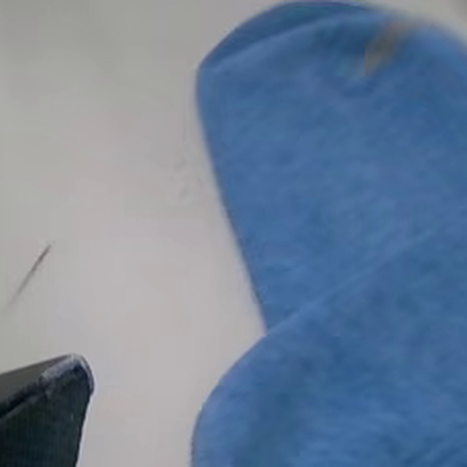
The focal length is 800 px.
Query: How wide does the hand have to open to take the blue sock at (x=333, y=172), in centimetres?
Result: Around 7.8 centimetres.
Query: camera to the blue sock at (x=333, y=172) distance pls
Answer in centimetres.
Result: Around 20.2 centimetres.
